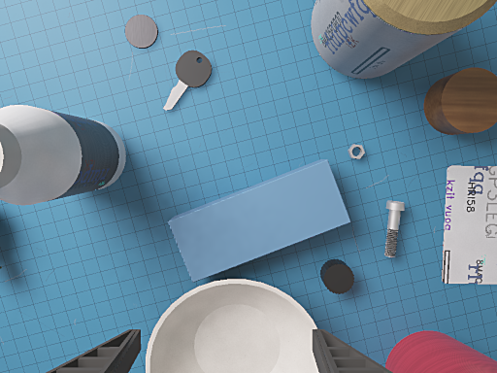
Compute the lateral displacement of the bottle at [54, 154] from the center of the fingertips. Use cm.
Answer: Looks like 8.4 cm left.
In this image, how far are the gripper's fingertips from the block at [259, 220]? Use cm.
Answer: roughly 11.7 cm
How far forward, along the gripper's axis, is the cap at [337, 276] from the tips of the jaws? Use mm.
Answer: That'd be 123 mm.
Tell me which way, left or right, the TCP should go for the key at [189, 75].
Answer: Should be left.
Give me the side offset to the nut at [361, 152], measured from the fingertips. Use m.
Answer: Around 0.087 m right.
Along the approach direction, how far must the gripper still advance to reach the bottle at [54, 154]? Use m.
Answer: I'd say 0.042 m.
